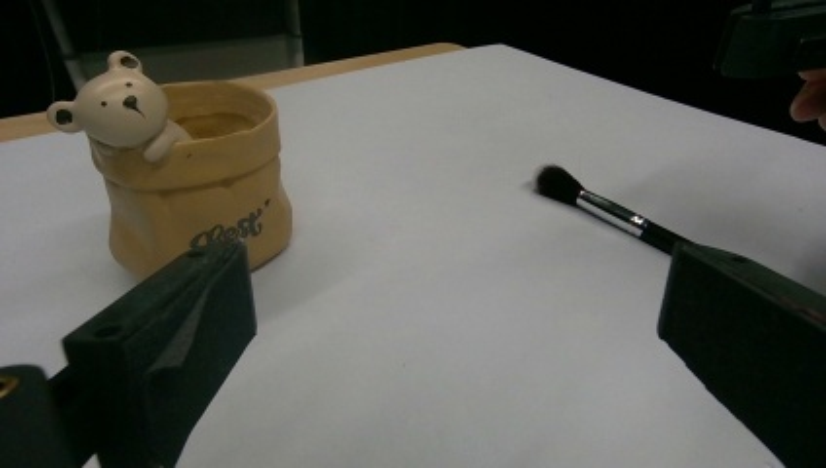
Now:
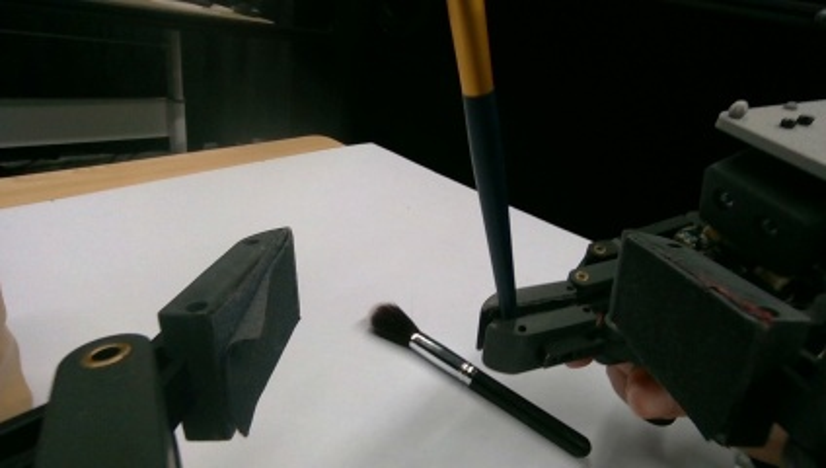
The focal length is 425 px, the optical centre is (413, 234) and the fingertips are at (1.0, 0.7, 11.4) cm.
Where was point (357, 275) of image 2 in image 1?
[513, 148]
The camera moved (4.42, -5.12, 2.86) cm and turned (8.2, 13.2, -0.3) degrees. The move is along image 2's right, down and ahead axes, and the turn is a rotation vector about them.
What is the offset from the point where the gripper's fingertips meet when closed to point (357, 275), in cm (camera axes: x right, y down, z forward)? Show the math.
In image 1: (513, 148)
Lens distortion: small
Corrected for the turn = (513, 148) rotated by (-8.2, -13.2, 0.3) degrees = (413, 212)
Parallax in y = 212 - 275 = -63 px
Pixels from centre = 212 - 234 = -22 px
Depth = (focal length * move down - pixels from centre * move ahead) / parallax = (425 * (-5.12) - (-22) * 2.86) / (-63) = (-2176 - (-62.92)) / (-63) = -2113.08 / (-63) = 33.5 cm
Right of the camera = (x - centre x) * depth / focal length = (357 - 413) * 33.5 / 425 = -4.4 cm
Down from the camera = (y - centre y) * depth / focal length = (275 - 234) * 33.5 / 425 = 3.2 cm
Offset = (right, down, depth) - fingertips = (-4.4, 3.2, 33.5) - (1.0, 0.7, 11.4) = (-5.4, 2.5, 22.1) cm
Is that point where the fingertips would close? no
